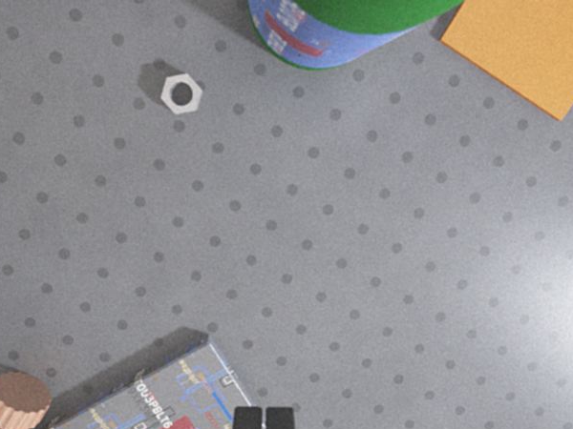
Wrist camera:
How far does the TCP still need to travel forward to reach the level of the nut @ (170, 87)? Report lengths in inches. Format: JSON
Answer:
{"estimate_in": 3.5}
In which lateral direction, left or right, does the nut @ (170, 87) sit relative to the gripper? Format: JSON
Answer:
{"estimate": "left"}
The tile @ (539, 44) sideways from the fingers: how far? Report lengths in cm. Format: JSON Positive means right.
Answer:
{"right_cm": 12.7}
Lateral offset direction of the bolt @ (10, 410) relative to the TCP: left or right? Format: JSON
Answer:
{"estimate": "left"}
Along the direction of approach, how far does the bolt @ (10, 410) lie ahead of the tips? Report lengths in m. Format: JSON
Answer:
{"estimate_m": 0.064}
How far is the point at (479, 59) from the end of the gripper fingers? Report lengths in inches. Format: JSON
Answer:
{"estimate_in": 7.3}
